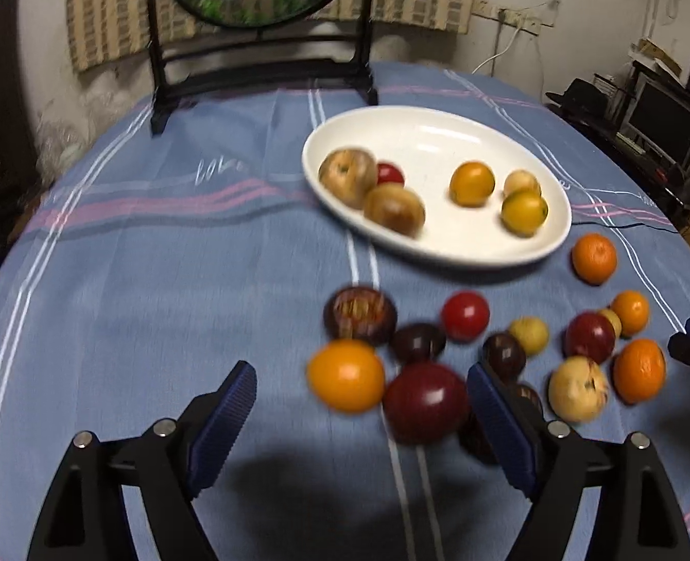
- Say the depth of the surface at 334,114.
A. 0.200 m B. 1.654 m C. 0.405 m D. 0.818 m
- C.
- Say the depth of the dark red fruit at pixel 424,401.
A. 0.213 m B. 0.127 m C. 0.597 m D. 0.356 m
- B.
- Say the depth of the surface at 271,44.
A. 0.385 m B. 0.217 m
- A.
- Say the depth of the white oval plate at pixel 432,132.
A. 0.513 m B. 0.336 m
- B.
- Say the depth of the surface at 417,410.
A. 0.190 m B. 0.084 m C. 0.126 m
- C.
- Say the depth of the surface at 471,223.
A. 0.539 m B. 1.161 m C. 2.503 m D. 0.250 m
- D.
